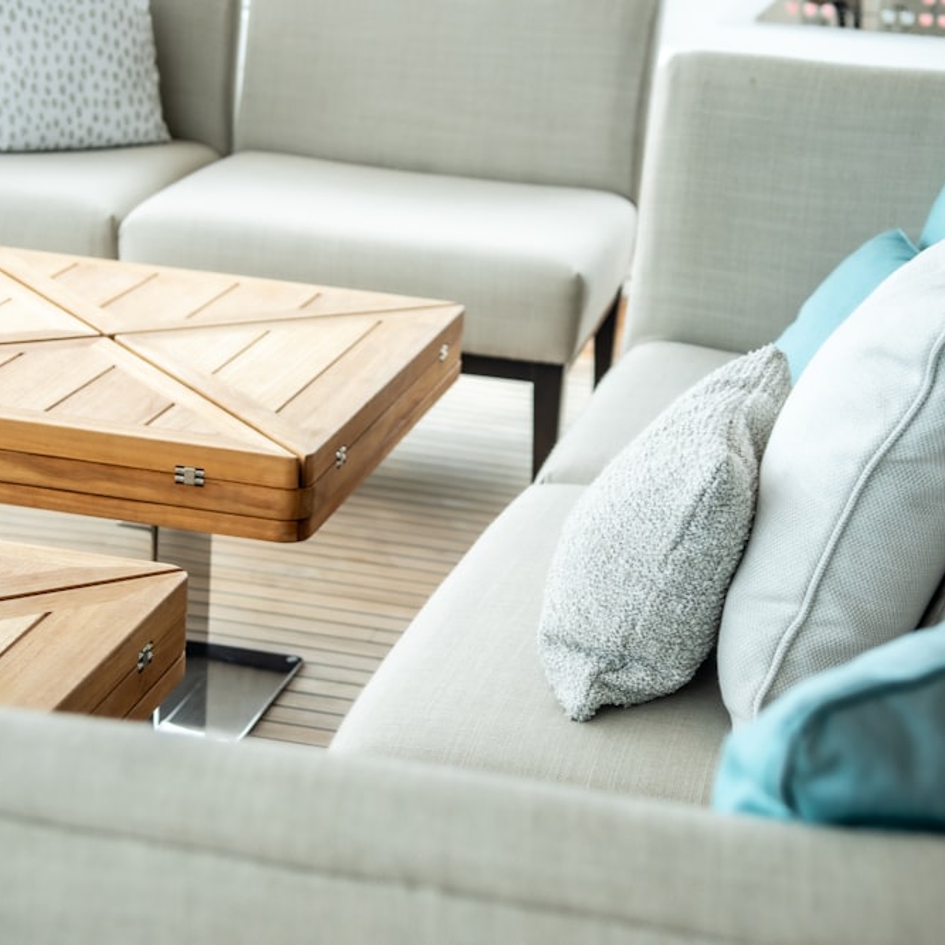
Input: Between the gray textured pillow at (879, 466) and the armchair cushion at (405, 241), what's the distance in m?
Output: approx. 1.52 m
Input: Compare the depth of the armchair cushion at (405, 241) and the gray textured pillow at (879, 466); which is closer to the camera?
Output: the gray textured pillow
